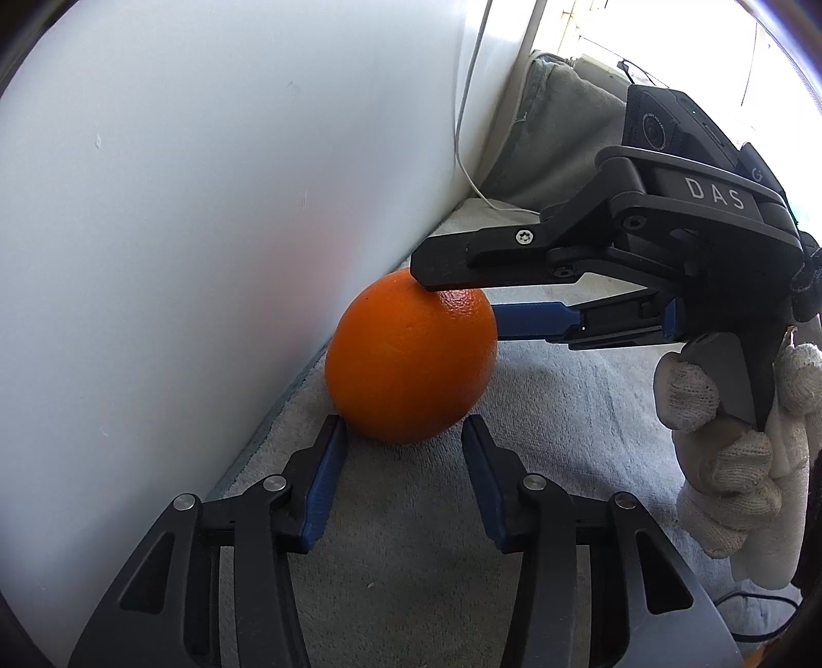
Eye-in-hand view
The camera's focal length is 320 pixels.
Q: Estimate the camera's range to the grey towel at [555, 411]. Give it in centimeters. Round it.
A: About 15 centimeters.
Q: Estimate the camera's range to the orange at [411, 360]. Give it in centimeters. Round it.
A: About 9 centimeters.
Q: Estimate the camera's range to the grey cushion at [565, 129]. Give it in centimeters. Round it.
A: About 26 centimeters.
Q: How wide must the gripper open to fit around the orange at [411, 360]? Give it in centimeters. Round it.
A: That'd be about 6 centimeters.
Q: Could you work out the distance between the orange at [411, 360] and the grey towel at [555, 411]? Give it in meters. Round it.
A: That's roughly 0.11 meters.
